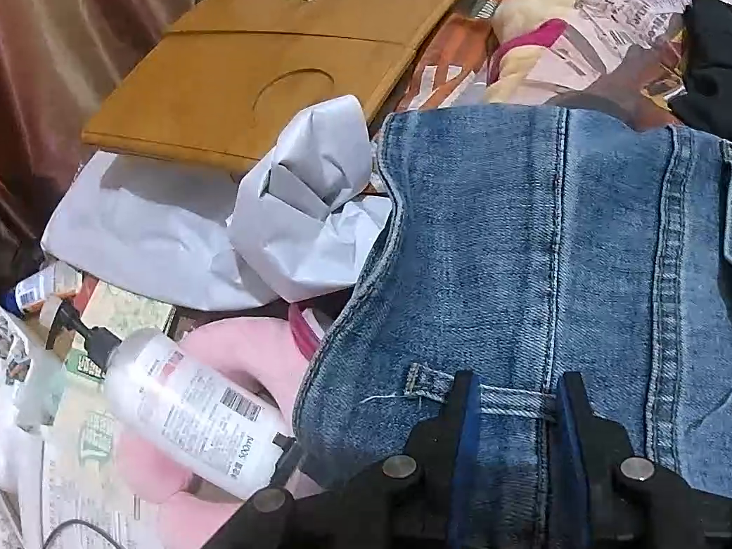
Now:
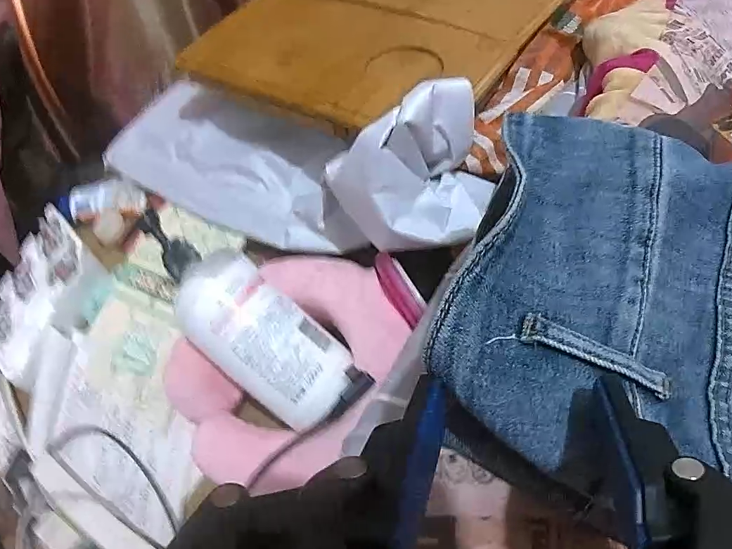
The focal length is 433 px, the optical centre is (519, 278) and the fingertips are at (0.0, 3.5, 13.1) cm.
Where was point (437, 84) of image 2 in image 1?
[317, 109]
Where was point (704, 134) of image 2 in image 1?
[625, 104]
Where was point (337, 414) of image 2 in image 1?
[280, 482]
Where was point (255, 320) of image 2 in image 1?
[180, 400]
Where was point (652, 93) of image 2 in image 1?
[555, 70]
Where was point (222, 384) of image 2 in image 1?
[170, 466]
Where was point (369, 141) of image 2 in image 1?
[250, 190]
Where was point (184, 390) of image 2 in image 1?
[139, 475]
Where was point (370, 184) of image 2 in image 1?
[259, 236]
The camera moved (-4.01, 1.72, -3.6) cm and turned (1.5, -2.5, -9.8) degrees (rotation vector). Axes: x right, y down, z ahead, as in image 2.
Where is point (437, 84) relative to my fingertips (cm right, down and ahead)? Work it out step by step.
In image 1: (317, 109)
Lens distortion: too large to triangulate
Depth ≈ 28.2 cm
Right of the camera ≈ -5.8 cm
Down from the camera ≈ -13.9 cm
Offset = (right, down, depth) - fingertips = (-5.8, -13.9, 28.2) - (0.0, 3.5, 13.1) = (-5.8, -17.4, 15.1) cm
Would closing now pinch that exact spot? no
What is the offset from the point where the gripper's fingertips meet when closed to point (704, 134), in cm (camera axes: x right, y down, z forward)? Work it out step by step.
In image 1: (625, 104)
Lens distortion: too large to triangulate
Depth ≈ 27.1 cm
Right of the camera ≈ 13.0 cm
Down from the camera ≈ -10.1 cm
Offset = (right, down, depth) - fingertips = (13.0, -10.1, 27.1) - (0.0, 3.5, 13.1) = (13.0, -13.6, 14.0) cm
Would closing now pinch that exact spot? no
